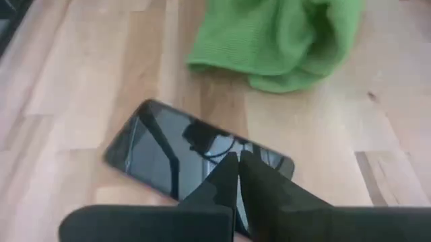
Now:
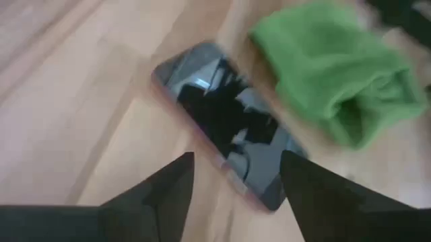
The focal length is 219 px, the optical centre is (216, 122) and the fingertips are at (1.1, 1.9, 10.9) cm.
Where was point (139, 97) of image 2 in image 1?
[104, 183]
